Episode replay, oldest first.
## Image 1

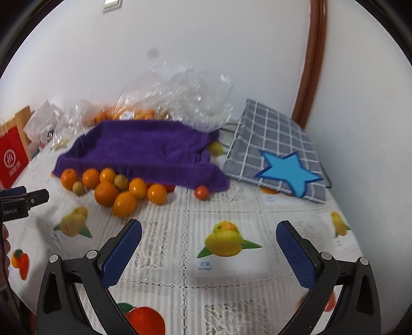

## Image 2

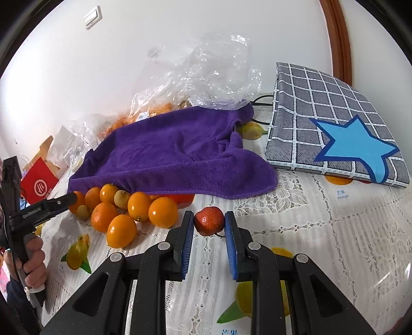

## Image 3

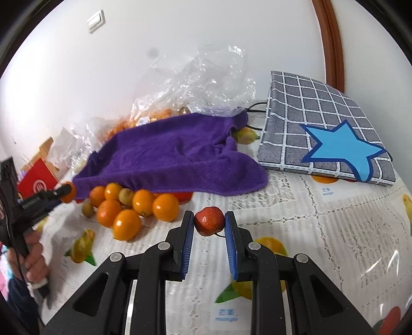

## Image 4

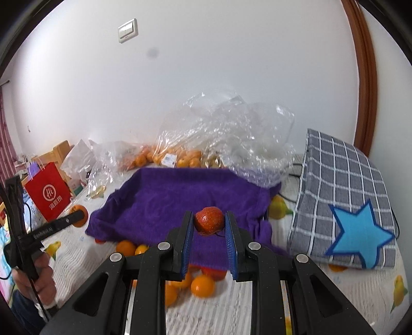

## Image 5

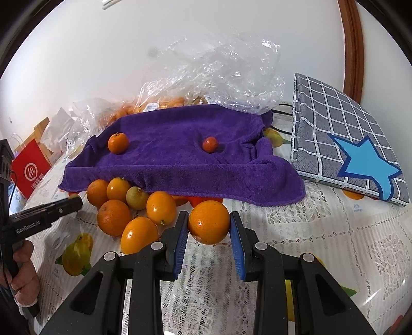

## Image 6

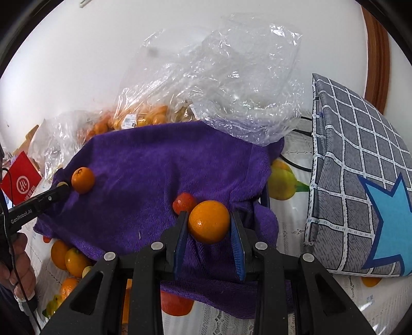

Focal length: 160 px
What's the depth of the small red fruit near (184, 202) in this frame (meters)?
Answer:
0.14
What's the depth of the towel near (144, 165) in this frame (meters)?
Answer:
0.22
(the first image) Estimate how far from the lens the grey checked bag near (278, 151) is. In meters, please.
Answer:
0.37
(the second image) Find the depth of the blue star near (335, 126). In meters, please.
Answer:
0.18
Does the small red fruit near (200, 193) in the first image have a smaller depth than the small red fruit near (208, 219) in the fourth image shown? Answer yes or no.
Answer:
no
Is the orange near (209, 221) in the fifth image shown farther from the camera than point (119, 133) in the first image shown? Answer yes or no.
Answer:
no
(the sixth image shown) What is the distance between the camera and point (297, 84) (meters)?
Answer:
0.16
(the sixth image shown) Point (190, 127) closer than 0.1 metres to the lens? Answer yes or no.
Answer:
no
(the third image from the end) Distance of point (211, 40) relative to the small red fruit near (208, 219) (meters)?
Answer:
0.50
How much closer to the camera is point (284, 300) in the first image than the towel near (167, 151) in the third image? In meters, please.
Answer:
0.16
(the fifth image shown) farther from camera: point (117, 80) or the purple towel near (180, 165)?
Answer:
point (117, 80)
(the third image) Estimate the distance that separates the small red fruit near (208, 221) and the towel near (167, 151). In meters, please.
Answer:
0.22
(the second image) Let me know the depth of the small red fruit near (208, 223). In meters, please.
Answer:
0.11
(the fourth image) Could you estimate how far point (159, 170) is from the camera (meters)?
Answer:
0.40
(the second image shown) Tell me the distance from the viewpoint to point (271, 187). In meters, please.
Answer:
0.16
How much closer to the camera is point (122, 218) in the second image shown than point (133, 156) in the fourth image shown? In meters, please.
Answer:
0.33
